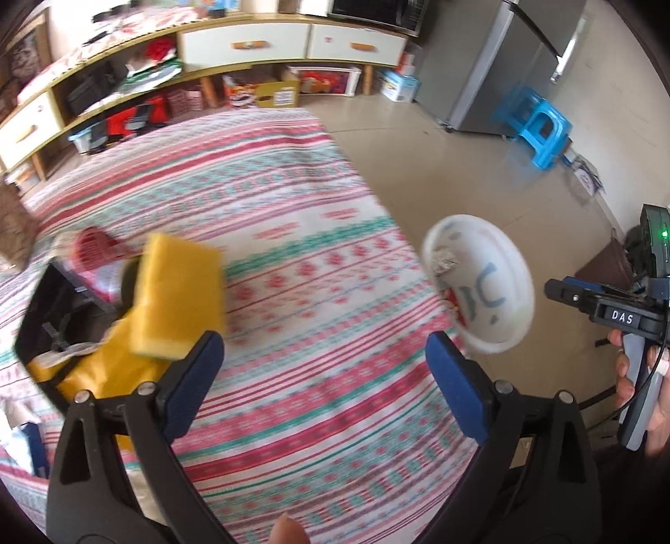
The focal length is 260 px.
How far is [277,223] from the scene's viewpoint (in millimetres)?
241

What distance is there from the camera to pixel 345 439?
158 mm

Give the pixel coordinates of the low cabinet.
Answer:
[251,42]

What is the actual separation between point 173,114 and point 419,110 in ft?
4.00

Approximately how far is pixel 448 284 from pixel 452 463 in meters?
0.33

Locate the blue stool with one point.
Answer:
(540, 130)

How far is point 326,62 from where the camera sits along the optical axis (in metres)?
0.85

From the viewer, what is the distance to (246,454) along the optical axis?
0.466 ft

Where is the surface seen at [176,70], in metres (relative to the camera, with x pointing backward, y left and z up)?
(-0.583, 0.506, 0.660)

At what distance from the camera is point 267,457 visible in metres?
0.14

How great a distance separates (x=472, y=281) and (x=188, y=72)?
1059 millimetres

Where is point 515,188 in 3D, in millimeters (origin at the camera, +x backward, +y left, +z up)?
(-980, -952, 371)

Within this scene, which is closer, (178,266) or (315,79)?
(178,266)

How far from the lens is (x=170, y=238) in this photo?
0.536 ft

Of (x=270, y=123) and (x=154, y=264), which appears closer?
(x=154, y=264)

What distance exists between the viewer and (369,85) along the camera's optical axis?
106.4cm

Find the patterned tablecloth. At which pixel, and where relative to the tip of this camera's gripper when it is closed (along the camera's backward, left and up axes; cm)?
[293,260], offset (-9.5, 2.6, 3.8)

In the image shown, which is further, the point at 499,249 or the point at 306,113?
the point at 306,113

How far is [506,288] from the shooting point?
32.2cm

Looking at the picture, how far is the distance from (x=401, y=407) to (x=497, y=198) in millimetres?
1051
